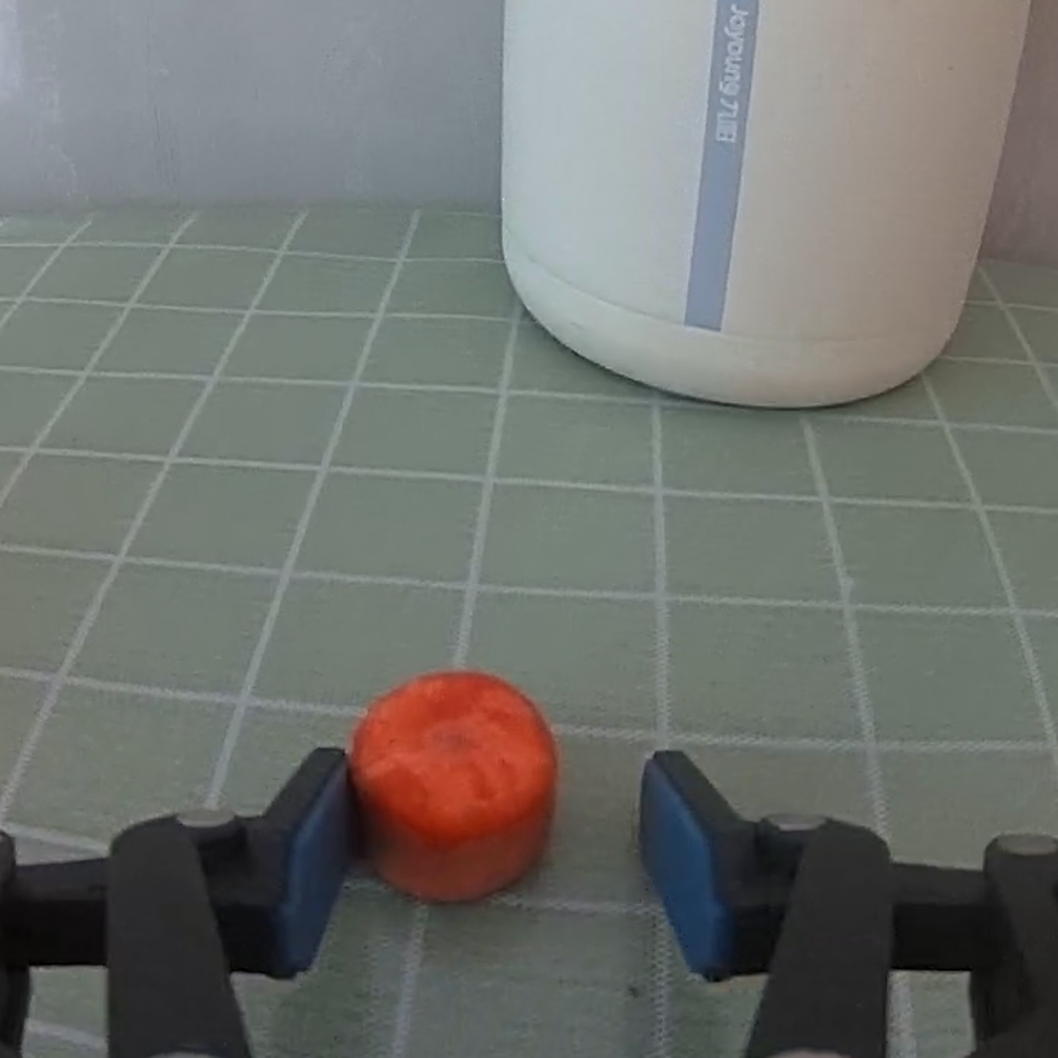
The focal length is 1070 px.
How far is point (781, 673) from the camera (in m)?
0.190
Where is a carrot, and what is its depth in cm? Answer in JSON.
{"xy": [450, 757], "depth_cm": 14.8}
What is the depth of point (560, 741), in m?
0.179
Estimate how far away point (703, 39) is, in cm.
19.7
